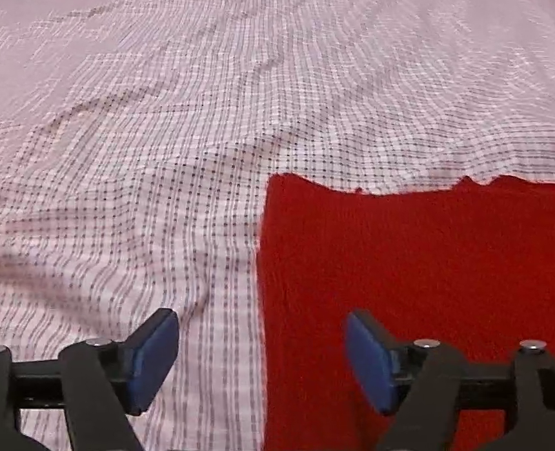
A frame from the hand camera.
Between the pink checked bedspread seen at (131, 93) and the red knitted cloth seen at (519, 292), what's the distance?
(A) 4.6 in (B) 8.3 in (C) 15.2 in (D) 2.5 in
(C) 15.2 in
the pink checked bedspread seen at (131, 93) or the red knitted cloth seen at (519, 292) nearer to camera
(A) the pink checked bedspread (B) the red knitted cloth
(B) the red knitted cloth
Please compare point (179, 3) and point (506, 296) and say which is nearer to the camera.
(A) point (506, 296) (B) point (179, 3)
(A) point (506, 296)
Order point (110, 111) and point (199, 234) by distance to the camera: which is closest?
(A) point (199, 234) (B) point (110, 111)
(A) point (199, 234)
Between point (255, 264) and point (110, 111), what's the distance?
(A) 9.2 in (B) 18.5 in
(A) 9.2 in
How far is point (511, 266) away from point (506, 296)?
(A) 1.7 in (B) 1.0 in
(B) 1.0 in
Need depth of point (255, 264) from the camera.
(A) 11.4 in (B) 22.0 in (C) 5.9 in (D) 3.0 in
(A) 11.4 in
